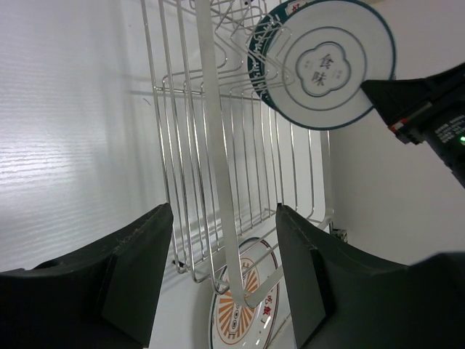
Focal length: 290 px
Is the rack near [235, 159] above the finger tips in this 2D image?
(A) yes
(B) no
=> (A) yes
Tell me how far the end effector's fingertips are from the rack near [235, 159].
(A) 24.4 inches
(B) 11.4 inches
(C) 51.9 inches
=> (B) 11.4 inches
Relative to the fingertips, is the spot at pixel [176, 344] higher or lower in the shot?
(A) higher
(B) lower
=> (B) lower
